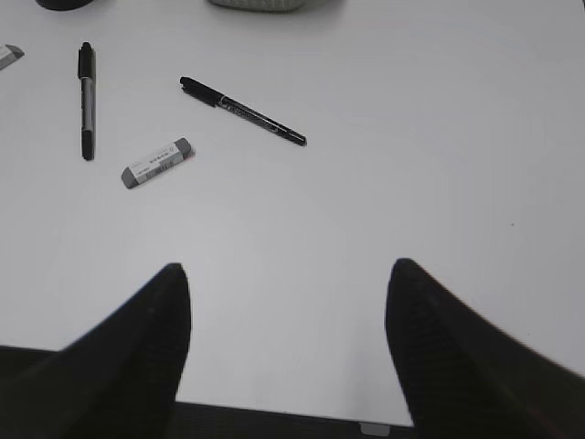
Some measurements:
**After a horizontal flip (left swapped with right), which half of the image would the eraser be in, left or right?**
right

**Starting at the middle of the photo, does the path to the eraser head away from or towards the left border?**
towards

